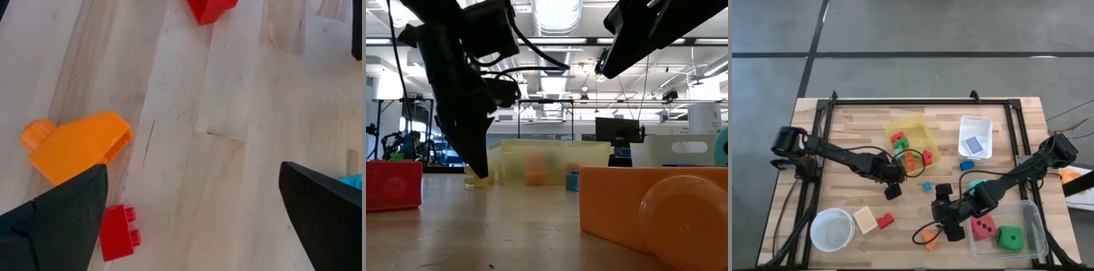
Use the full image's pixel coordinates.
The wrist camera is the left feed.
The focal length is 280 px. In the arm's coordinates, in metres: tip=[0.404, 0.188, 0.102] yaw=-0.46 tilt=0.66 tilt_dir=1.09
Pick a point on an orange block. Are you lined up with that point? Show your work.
Orange block: at (78, 146)
Where the gripper would land, going straight down: (185, 198)
Error right in the picture ≈ -0.075 m
Error up in the picture ≈ 0.031 m
Picture right, in the arm's axes = (cos(yaw), sin(yaw)) = (cos(-0.46), sin(-0.46)) = (0.896, -0.444)
Picture up, in the arm's axes = (-sin(yaw), cos(yaw)) = (0.444, 0.896)
Move = error right · picture right + error up · picture up = -0.075 · (0.896, -0.444) + 0.031 · (0.444, 0.896) = (-0.053, 0.061) m
New position = tip + move = (0.404, 0.188) + (-0.053, 0.061) = (0.351, 0.249) m
Length of the move = √((-0.053)² + 0.061²) = 0.081 m
Lined up (within 0.02 m)? 0.081 ≥ 0.02, so no
